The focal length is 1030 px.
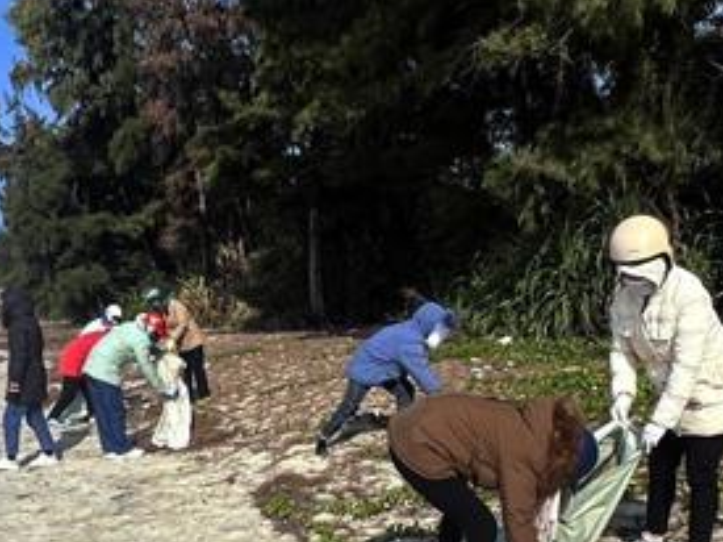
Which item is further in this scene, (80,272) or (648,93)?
(80,272)

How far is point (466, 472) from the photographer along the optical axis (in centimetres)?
491

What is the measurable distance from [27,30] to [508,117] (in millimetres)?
23526

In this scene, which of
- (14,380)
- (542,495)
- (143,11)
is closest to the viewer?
(542,495)

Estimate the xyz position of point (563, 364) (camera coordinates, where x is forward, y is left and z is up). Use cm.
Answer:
(1220, -240, -111)

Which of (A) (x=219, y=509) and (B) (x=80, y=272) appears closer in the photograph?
(A) (x=219, y=509)

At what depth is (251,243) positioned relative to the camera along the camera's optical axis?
3313cm

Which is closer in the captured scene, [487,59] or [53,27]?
[487,59]

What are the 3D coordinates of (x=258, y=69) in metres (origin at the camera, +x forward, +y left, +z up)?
(20.84, 2.06, 4.04)

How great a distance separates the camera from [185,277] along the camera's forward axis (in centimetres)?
3437

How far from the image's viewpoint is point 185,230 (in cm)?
3630

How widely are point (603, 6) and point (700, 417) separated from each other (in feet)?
29.1

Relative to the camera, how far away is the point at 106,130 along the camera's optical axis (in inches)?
1552

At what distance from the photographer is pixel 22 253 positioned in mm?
39492

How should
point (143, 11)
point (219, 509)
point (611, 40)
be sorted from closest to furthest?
1. point (219, 509)
2. point (611, 40)
3. point (143, 11)

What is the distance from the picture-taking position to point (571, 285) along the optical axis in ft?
51.2

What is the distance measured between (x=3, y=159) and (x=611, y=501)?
136 ft

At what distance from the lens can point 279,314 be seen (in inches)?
1106

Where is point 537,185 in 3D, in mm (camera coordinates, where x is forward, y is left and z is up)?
(15115, -2583, 1249)

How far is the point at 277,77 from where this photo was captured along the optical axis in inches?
763

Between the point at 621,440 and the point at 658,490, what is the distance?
0.51 m

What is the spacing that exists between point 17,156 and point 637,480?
1541 inches

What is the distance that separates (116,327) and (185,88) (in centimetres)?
2051
